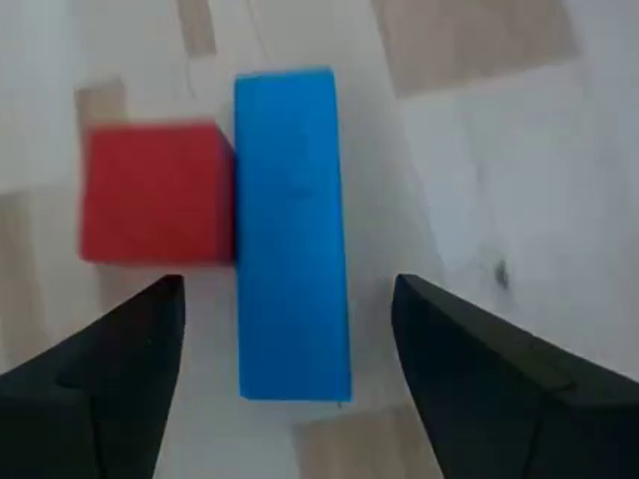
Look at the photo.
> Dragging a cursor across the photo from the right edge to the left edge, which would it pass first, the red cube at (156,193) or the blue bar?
the blue bar
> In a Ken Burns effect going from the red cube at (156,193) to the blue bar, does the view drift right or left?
right
